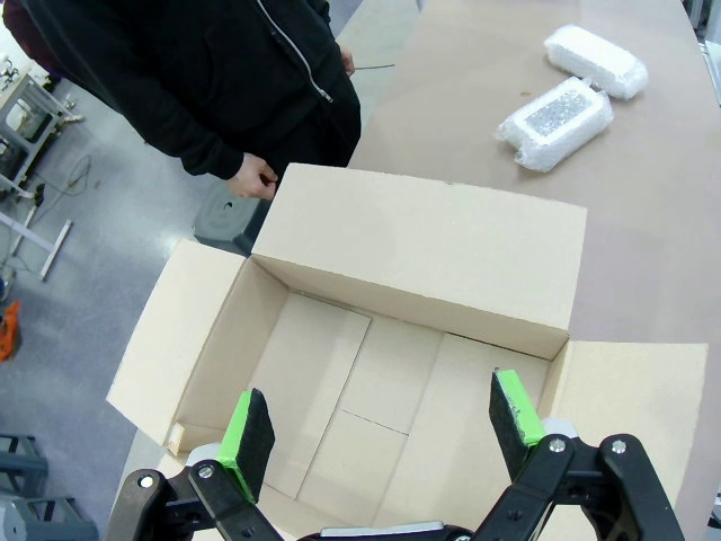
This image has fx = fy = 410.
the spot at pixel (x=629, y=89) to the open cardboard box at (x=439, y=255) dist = 42.7 cm.
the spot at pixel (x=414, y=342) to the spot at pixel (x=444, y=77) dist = 45.0 cm.
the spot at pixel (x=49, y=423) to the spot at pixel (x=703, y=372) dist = 276.1 cm.
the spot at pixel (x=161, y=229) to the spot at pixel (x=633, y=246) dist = 217.7 cm.
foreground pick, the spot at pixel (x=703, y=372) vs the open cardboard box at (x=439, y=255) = The spot at pixel (x=703, y=372).
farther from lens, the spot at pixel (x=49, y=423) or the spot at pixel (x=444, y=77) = The spot at pixel (x=49, y=423).
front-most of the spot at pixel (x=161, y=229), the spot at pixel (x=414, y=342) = The spot at pixel (x=414, y=342).
